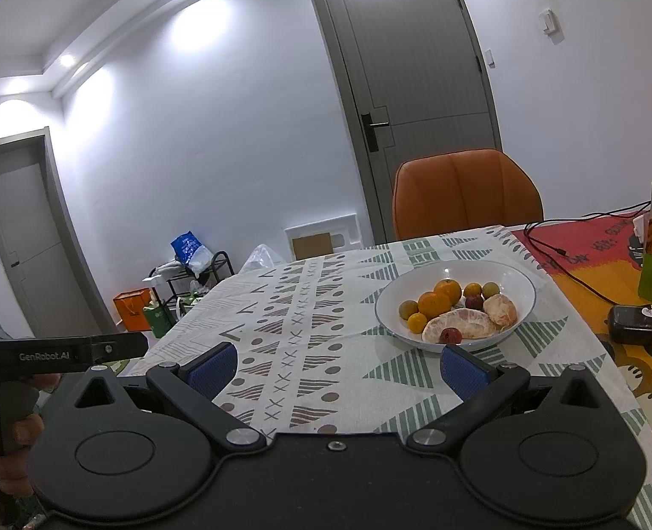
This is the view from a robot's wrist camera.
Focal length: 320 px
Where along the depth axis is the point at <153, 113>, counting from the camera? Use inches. 72.0 in
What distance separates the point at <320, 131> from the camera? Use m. 1.756 m
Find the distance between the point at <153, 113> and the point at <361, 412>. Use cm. 233.9 cm
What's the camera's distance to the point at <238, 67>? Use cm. 165.4 cm
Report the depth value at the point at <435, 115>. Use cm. 161.1 cm
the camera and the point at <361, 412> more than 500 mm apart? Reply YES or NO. NO
